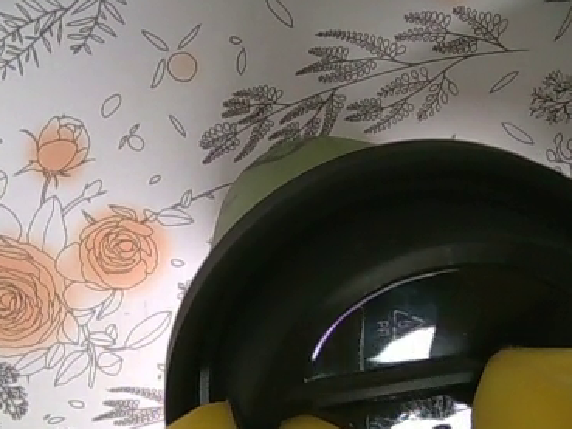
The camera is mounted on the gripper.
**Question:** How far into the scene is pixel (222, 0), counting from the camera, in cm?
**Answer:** Its depth is about 19 centimetres.

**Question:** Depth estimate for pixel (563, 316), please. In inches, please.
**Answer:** The depth is 4 inches.

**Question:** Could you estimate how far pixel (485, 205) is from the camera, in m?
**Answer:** The depth is 0.09 metres.

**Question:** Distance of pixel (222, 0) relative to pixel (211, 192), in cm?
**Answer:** That's roughly 6 centimetres.

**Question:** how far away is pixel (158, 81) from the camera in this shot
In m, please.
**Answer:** Looks like 0.19 metres.

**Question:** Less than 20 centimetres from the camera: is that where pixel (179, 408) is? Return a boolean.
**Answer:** true

